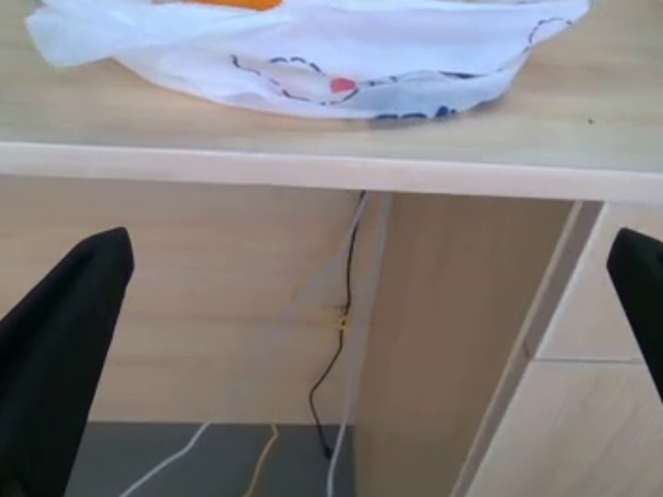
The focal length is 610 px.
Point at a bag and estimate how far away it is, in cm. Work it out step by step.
Location: (408, 51)
Opposite edges: (27, 21), (573, 21)
Apparent size = 573 - 27 = 546 px
True size ~ 29.8 cm
Distance from the camera = focal length * true size / apparent size = 610 * 29.8 / 546 = 33.3 cm
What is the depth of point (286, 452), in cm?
119.7
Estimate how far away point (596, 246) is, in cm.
35.6
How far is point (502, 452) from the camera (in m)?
0.493
